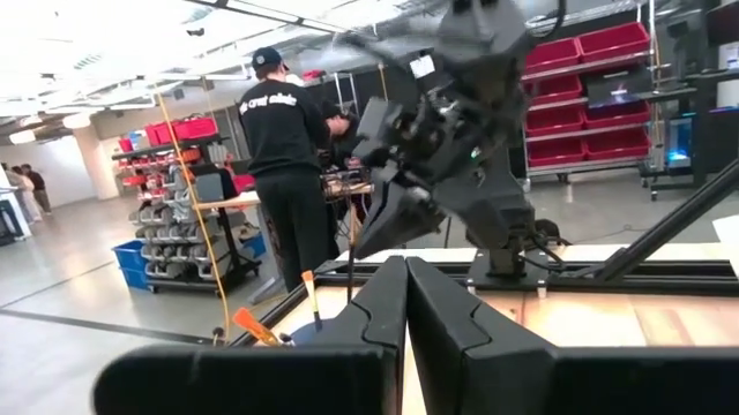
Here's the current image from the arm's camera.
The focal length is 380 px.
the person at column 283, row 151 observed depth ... 1.85 m
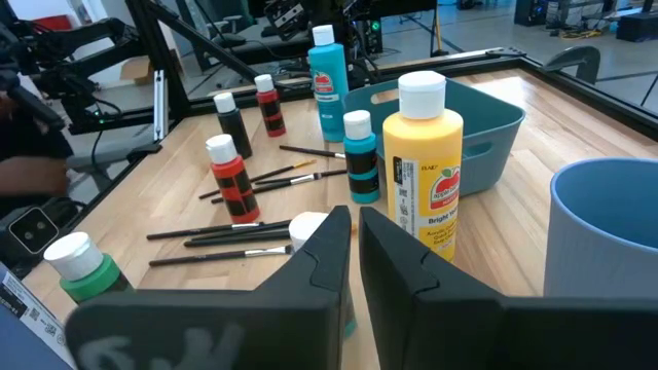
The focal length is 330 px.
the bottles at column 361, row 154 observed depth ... 0.34 m
